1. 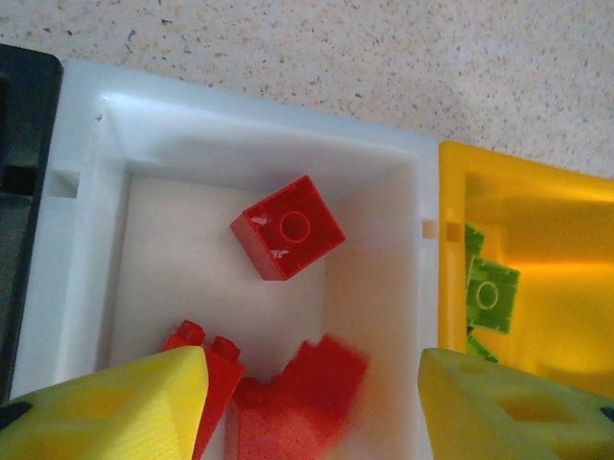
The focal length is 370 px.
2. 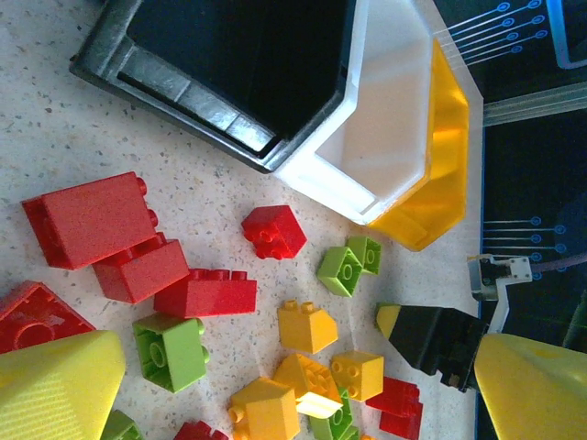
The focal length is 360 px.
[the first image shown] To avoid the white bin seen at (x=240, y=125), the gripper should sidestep right.
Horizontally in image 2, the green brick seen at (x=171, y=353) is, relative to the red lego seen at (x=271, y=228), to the left.
